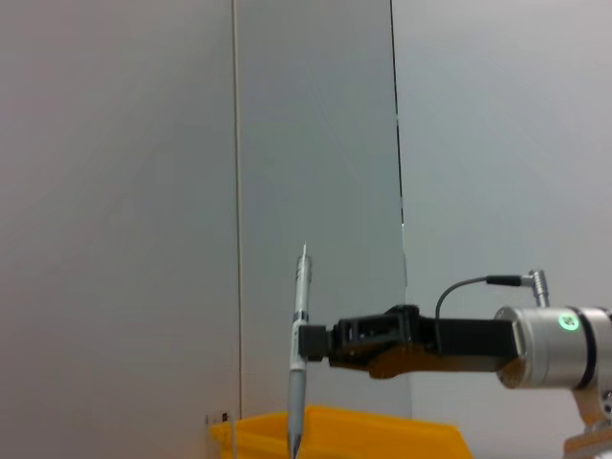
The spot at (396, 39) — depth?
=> About 100.6 cm.
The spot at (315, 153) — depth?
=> About 78.1 cm.
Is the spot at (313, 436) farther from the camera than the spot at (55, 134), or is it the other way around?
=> The spot at (313, 436).
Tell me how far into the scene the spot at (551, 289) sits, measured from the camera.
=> About 82.9 cm.
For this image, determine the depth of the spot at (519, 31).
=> About 88.7 cm.
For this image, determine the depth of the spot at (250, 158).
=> About 67.1 cm.
